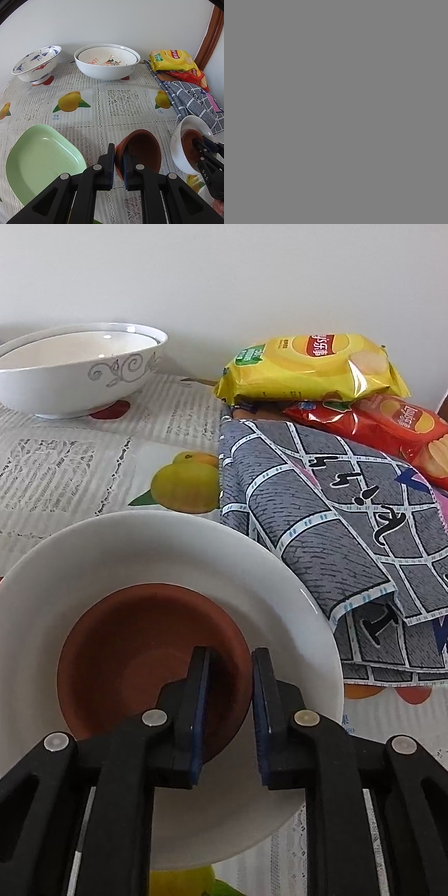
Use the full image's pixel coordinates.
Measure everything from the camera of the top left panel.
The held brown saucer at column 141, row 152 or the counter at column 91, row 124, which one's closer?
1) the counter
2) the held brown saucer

2)

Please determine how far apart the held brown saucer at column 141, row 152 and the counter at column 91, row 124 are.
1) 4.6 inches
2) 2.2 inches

1)

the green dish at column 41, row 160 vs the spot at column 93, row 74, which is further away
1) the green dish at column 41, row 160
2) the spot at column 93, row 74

2)

